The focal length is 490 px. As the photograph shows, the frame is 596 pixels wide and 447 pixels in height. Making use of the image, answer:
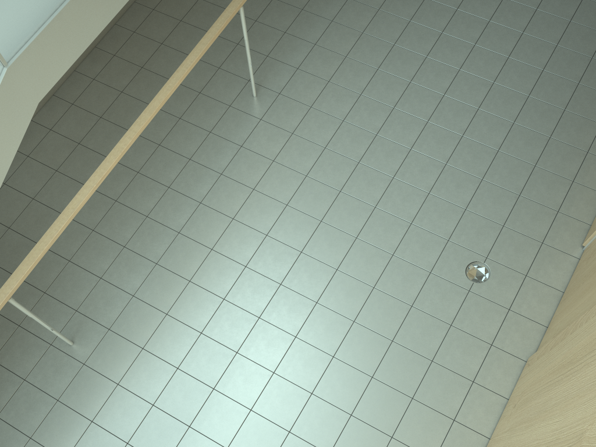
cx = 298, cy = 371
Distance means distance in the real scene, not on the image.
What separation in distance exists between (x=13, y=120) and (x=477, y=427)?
11.0 ft

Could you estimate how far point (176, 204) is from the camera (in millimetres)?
4119

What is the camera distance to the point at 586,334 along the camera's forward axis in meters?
2.58

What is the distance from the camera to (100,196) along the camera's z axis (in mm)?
4176

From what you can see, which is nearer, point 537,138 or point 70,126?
point 537,138

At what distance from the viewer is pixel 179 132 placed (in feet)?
14.2

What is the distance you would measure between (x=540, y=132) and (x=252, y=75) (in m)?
2.48

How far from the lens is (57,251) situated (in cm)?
404

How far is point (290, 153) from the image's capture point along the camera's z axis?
13.8 feet

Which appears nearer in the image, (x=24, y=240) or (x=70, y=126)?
(x=24, y=240)

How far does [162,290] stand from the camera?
12.8 ft

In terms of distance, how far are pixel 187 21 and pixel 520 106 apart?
3183mm

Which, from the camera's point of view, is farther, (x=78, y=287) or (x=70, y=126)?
(x=70, y=126)

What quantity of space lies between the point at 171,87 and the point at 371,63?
2052 millimetres

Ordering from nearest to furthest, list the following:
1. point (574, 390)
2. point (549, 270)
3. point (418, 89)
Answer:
point (574, 390) → point (549, 270) → point (418, 89)

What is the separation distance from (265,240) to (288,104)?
1.38 meters

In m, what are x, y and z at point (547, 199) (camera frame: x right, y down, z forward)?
(2.00, -1.38, 3.97)

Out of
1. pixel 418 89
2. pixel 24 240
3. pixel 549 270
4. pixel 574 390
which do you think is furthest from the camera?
pixel 418 89

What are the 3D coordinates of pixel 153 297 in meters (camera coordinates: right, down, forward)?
(-1.13, -0.58, 3.88)

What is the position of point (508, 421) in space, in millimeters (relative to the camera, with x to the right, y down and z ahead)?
(1358, 324, 3192)

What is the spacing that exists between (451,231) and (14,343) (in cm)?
352

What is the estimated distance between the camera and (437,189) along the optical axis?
4.04 meters

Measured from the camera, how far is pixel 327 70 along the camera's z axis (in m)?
4.46
